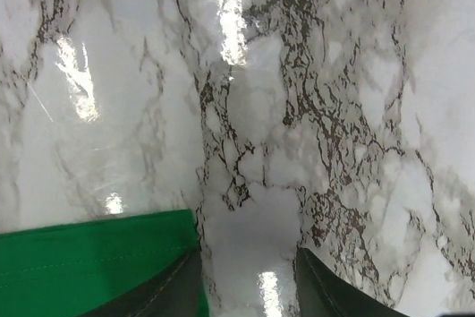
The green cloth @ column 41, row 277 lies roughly 3 in from the fingertips.
